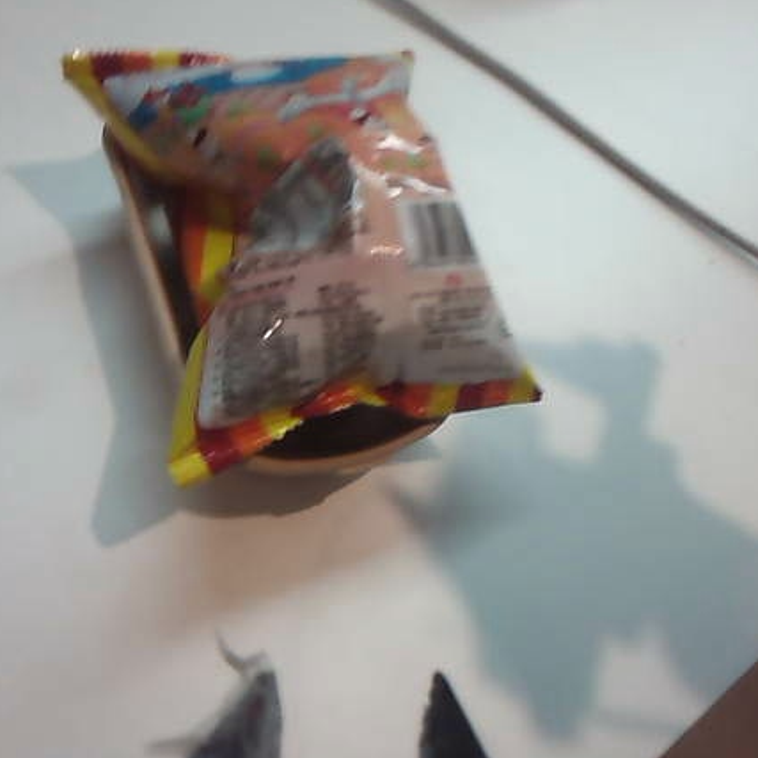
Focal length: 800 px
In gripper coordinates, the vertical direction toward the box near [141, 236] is down.
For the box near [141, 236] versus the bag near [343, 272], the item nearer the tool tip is the bag.
